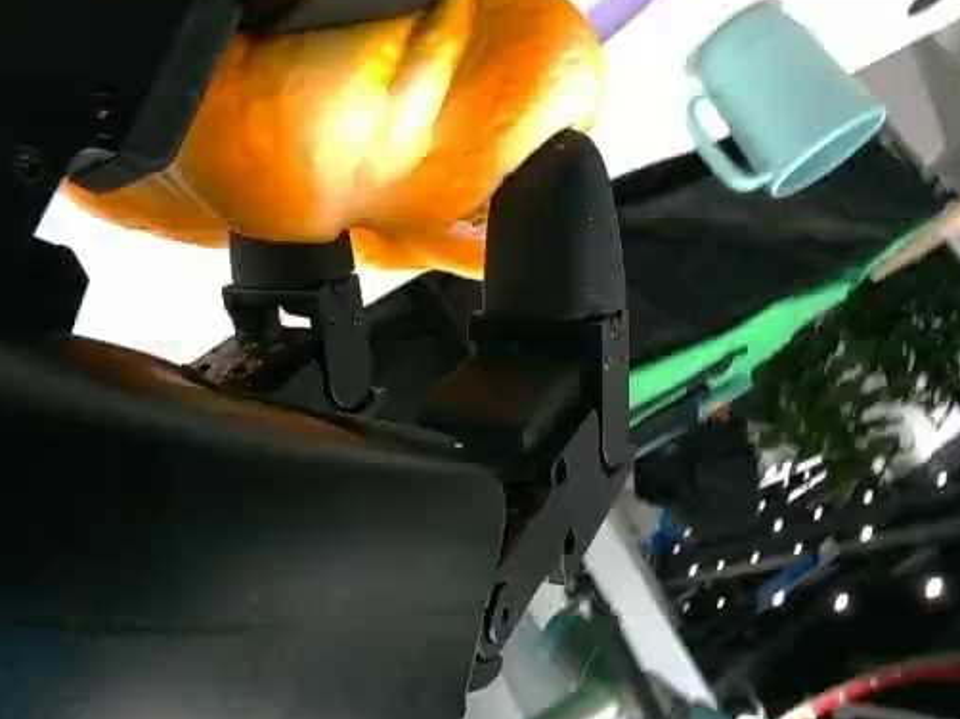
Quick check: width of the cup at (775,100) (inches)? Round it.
Looks like 4 in.
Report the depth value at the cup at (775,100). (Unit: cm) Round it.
Close to 42 cm.
